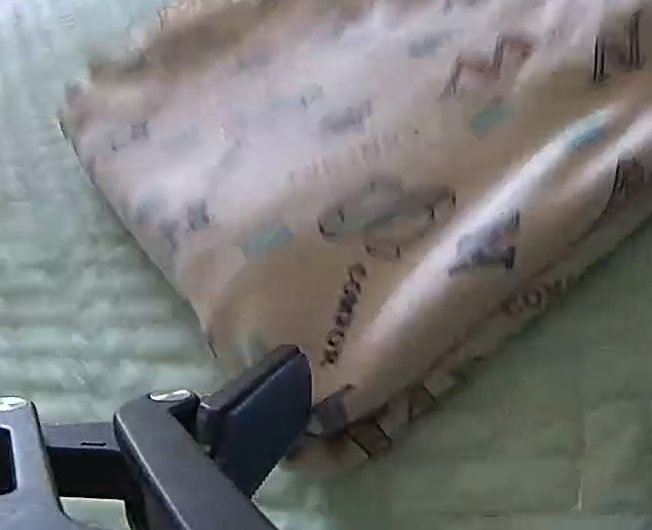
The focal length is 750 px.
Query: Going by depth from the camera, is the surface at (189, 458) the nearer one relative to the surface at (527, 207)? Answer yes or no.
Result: Yes
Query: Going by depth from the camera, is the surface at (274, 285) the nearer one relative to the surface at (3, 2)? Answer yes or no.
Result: Yes
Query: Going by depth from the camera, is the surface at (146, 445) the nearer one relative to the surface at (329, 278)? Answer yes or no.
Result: Yes
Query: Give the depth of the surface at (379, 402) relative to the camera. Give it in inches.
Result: 6.5 inches
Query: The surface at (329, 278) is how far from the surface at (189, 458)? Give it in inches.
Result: 3.8 inches
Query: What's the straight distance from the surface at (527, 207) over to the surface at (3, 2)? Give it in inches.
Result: 30.9 inches
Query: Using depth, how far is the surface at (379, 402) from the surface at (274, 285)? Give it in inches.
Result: 1.6 inches
